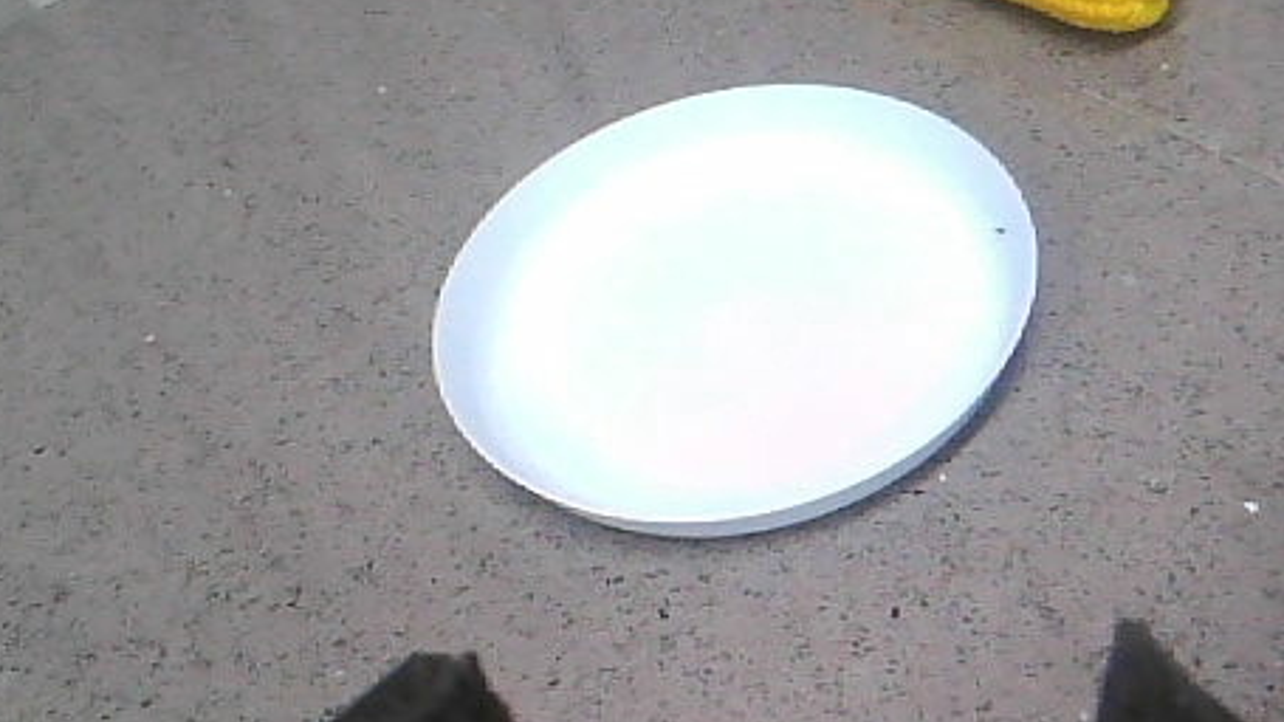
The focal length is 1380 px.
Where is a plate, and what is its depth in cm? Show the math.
Pixel: (746, 300)
Edges: (438, 310), (1028, 310)
Span in pixels = 1028 - 438 = 590 px
Actual span: about 17.9 cm
Distance from the camera = focal length * actual span / span in pixels = 1380 * 17.9 / 590 = 41.9 cm
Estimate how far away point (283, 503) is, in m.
0.411
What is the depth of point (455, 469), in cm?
40.9
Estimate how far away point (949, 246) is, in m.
0.427
